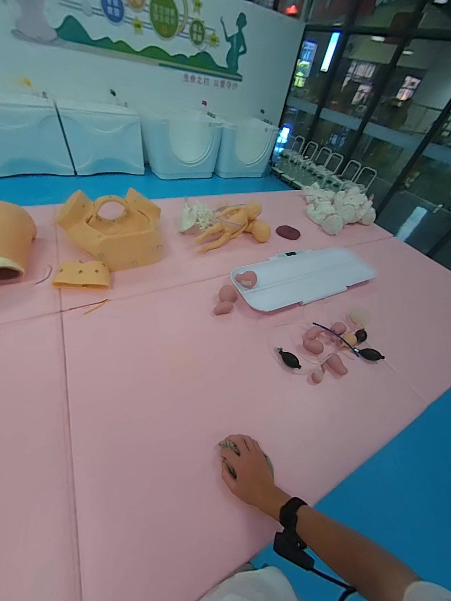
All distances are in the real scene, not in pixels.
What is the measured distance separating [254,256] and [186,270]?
352 mm

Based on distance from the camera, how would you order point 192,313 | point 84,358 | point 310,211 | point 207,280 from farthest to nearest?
point 310,211, point 207,280, point 192,313, point 84,358

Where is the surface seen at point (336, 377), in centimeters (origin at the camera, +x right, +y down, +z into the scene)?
(37.6, 26.0, 76.7)

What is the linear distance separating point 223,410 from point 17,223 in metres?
1.012

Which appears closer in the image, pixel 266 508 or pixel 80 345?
pixel 266 508

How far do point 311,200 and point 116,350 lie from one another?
155.0cm

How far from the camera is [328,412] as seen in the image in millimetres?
716

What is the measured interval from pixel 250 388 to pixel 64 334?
612 mm

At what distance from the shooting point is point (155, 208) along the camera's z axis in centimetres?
111.8

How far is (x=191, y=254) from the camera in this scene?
1116 millimetres

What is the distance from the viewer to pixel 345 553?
36.3 centimetres

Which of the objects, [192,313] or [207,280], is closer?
[192,313]

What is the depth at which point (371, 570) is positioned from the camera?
33.2cm

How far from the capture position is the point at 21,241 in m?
0.865

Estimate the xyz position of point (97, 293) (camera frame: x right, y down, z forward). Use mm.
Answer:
(-475, -26, 840)

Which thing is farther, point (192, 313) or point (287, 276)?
point (287, 276)

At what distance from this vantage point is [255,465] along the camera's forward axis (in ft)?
1.694

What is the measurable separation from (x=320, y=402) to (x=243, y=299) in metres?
0.442

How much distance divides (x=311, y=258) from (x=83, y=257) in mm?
1035

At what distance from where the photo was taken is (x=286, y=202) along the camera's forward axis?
1.646 m

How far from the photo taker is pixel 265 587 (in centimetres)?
37.2

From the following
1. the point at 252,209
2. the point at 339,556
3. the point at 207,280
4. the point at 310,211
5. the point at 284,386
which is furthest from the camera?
the point at 310,211

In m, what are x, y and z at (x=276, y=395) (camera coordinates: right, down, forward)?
(0.166, 0.312, 0.746)
